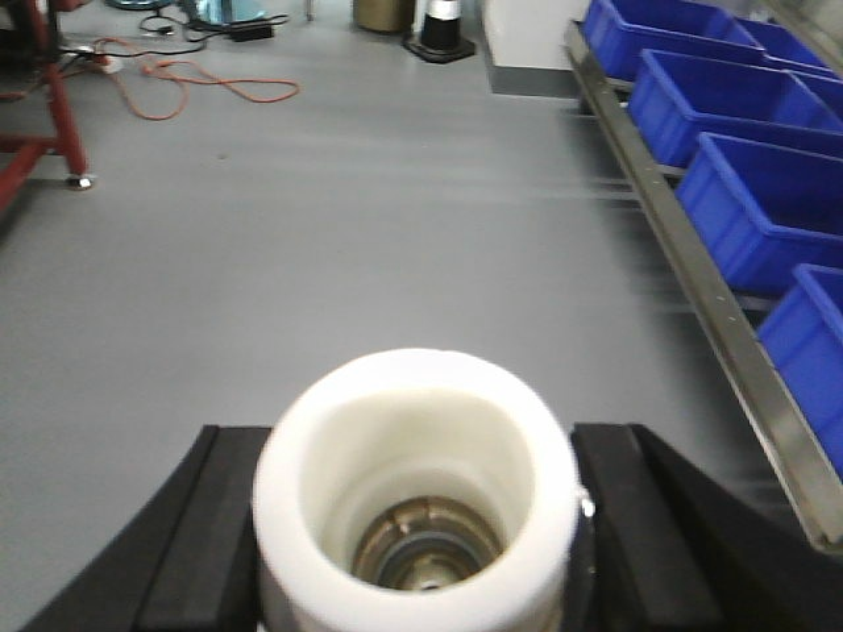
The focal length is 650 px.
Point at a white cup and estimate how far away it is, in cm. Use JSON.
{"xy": [418, 489], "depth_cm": 12.0}
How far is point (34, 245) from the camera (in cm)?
175.0
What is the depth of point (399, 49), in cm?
276.8
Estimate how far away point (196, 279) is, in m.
1.715
